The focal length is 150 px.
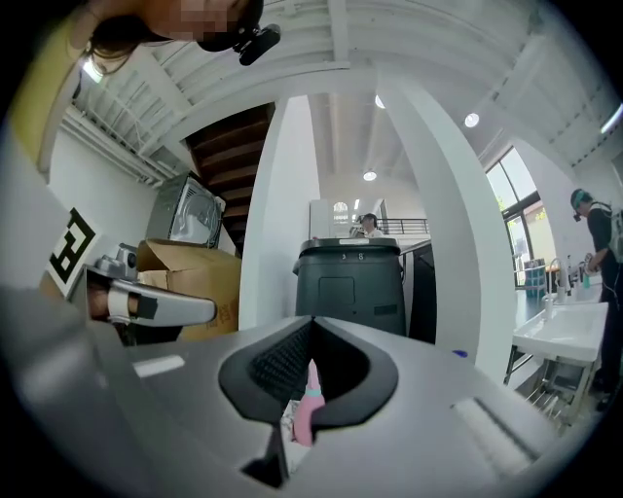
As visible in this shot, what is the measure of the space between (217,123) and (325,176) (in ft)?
17.511

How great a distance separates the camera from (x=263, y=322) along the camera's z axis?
0.625 m

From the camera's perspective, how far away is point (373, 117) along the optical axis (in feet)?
11.291

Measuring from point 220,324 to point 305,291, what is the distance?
463 millimetres

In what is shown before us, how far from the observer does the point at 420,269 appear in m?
0.772

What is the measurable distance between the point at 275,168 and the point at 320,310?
809 mm

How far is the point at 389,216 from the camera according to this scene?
599.8 centimetres

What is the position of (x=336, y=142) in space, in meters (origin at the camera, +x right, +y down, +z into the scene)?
(0.841, -3.677, 4.541)

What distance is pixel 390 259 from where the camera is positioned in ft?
2.136

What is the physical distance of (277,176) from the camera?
0.832 meters

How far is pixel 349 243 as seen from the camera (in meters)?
0.616

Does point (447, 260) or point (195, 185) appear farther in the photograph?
point (195, 185)

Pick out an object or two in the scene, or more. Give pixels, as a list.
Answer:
- pink bottle [306,415]

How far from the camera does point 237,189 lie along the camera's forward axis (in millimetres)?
1953

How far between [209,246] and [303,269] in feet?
3.567

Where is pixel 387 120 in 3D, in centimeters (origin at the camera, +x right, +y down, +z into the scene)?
(229.1, -384.0, 335.4)

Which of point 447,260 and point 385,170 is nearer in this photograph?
point 447,260

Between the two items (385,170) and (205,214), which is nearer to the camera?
(205,214)
